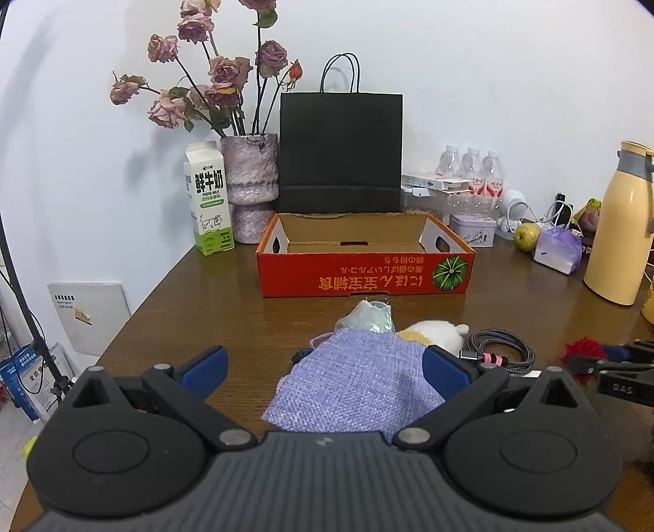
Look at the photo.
What distance separates the pale green packet at (368, 317) from the camera? Tell me briefly.
Close to 0.313 m.
I need to know which of the purple bag at (558, 248) and the purple cloth pouch at (356, 387) is farther from the camera. Answer in a sentence.
The purple bag is further away.
Looking at this photo, what's the depth of the open red cardboard box at (364, 262)? Answer in a sentence.
The open red cardboard box at (364, 262) sits about 0.428 m away.
